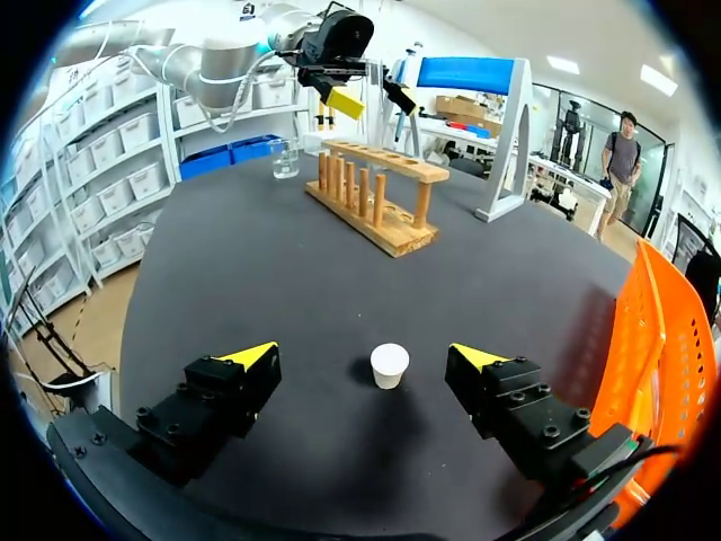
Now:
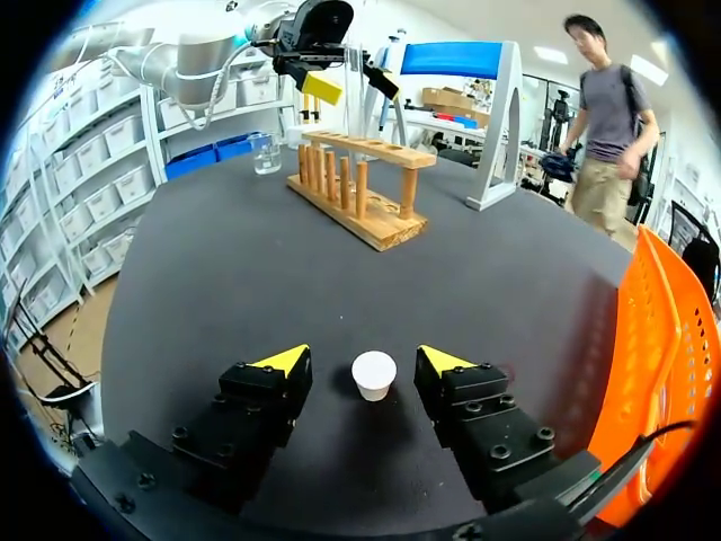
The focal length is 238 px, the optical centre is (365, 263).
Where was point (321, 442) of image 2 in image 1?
[339, 425]
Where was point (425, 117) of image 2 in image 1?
[438, 126]
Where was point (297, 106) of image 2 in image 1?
[313, 111]
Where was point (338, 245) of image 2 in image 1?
[356, 250]
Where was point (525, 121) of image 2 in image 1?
[536, 133]
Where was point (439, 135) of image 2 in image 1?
[452, 144]
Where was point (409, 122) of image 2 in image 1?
[422, 130]
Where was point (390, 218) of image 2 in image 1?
[404, 227]
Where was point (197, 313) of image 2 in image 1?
[222, 308]
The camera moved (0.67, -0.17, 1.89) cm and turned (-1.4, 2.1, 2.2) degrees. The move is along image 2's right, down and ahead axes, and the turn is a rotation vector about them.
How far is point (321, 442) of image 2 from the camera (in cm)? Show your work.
In image 1: (339, 425)
Lens distortion: too large to triangulate
Depth ≈ 9.6 cm
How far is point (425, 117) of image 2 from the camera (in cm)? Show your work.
In image 1: (438, 126)
Lens distortion: too large to triangulate
Depth ≈ 193.0 cm
